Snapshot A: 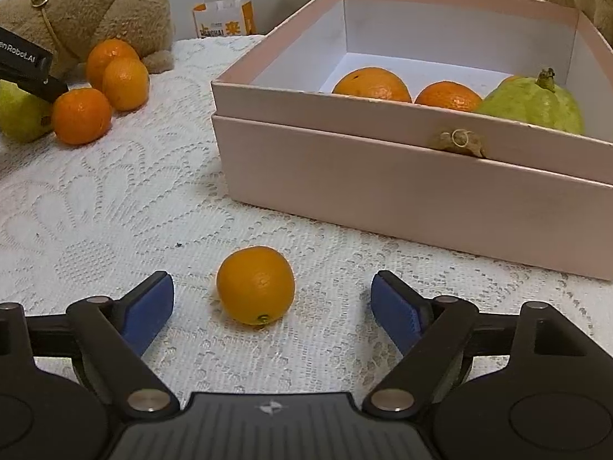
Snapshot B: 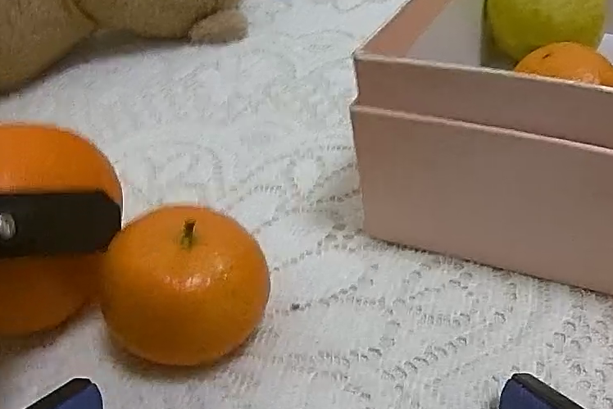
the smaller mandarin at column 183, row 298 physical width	5.0 cm
